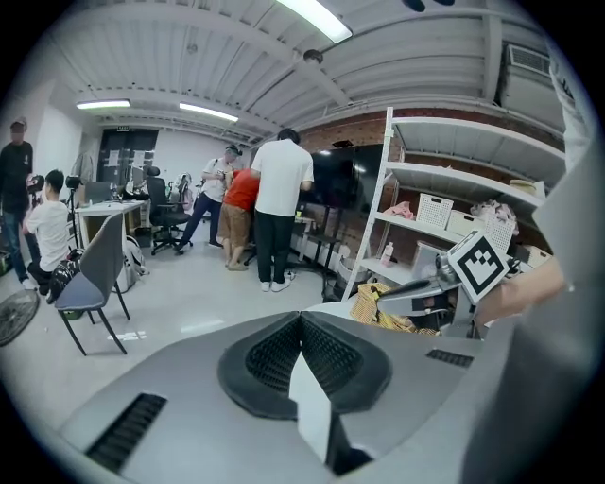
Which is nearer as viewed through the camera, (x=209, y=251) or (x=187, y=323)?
(x=187, y=323)

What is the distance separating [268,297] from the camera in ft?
4.834

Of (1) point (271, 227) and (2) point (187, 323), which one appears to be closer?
(2) point (187, 323)

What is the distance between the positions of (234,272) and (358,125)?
110.76 inches

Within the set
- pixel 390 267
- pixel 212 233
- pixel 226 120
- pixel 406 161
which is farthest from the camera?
pixel 226 120

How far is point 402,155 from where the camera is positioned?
1323 mm

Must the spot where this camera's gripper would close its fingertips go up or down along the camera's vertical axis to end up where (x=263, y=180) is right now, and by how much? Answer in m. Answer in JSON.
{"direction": "up", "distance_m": 0.631}

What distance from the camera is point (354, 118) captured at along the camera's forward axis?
5.738 feet

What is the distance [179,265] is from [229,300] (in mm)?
990

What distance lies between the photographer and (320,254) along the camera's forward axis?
95.65 inches

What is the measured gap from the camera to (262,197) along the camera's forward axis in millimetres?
1250

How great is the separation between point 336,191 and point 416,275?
1222 mm

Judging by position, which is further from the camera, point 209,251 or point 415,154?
point 209,251

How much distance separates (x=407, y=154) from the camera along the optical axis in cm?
130.1

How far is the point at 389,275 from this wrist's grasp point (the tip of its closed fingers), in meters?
1.184

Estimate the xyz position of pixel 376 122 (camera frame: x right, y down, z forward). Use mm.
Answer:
(1086, -1722, 1516)

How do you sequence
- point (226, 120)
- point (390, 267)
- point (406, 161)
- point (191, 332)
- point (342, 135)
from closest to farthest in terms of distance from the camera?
point (191, 332) → point (390, 267) → point (406, 161) → point (342, 135) → point (226, 120)

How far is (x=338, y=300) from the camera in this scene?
5.294 ft

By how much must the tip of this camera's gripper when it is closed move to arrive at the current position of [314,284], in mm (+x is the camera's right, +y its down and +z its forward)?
(191, 506, 1819)

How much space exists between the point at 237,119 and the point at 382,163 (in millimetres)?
3112

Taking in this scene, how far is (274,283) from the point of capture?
1596 mm

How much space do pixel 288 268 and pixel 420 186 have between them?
2.007 m

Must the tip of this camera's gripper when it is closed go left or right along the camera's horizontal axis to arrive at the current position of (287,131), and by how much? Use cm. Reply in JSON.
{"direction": "left", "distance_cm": 12.3}

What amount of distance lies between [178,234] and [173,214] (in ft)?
2.916

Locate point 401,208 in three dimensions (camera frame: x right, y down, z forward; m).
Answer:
(0.844, -0.295, 1.028)

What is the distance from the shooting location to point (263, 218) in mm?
1318

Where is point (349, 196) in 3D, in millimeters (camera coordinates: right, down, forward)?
(544, -527, 1486)
